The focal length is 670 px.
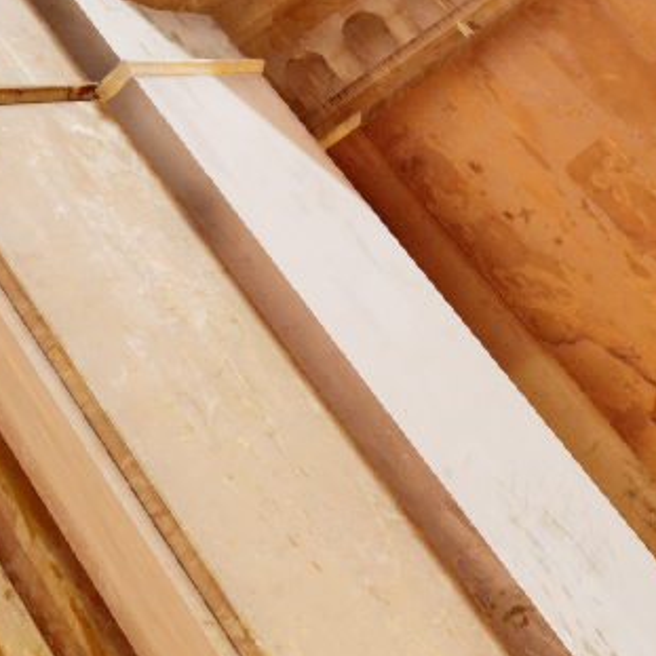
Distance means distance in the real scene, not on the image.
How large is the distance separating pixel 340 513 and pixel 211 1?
1.48 m

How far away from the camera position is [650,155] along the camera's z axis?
224 centimetres

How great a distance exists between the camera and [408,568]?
1406mm

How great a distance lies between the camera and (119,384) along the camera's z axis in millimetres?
1218

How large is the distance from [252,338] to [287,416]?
184mm

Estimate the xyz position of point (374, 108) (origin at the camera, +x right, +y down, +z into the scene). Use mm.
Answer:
(158, -752, 2198)

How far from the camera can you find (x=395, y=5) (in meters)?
2.13

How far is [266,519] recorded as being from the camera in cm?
126

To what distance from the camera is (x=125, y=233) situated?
1410mm

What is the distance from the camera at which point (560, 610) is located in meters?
1.47

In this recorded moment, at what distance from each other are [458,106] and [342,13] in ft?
1.69

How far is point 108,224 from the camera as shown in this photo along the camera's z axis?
1394 millimetres

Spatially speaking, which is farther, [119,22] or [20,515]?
[119,22]

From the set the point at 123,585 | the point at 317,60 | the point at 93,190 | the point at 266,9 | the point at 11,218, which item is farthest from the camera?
the point at 317,60

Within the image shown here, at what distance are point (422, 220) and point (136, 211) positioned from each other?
0.97m

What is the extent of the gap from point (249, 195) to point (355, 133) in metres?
0.69

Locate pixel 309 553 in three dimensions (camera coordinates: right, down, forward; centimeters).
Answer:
(-3, 39, 128)

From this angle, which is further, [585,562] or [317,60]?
[317,60]

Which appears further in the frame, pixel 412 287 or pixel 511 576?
pixel 412 287

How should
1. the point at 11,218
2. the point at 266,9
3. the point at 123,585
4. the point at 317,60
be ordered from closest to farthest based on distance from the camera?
1. the point at 123,585
2. the point at 11,218
3. the point at 266,9
4. the point at 317,60

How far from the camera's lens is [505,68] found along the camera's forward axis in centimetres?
228

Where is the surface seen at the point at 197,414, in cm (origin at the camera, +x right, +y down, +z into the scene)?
(-24, 15, 129)

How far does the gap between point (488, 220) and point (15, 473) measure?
1626mm
